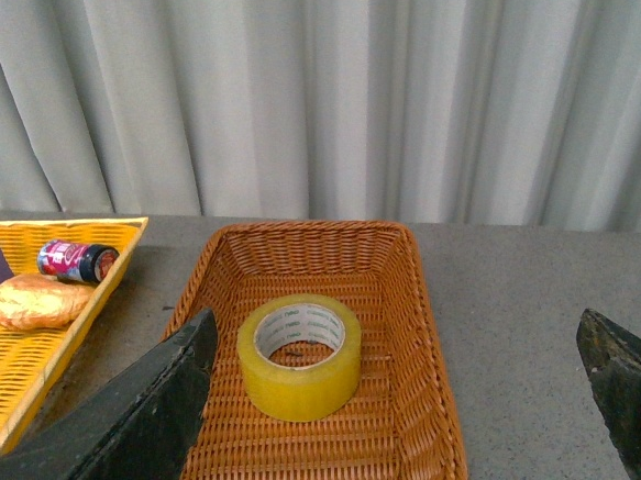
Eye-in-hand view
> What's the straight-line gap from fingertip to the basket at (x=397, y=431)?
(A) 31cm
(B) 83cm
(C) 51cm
A
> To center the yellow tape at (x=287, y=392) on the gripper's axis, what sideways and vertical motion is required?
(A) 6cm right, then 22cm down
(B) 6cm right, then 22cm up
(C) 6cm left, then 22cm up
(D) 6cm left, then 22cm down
D
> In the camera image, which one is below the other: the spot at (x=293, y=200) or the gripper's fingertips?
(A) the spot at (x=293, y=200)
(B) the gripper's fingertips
B
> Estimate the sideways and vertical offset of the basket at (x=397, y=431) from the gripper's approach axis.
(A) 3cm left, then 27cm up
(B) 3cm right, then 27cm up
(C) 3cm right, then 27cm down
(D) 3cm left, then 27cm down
C
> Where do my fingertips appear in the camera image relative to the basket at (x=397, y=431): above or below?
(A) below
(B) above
B
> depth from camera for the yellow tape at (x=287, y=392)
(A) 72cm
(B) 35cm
B
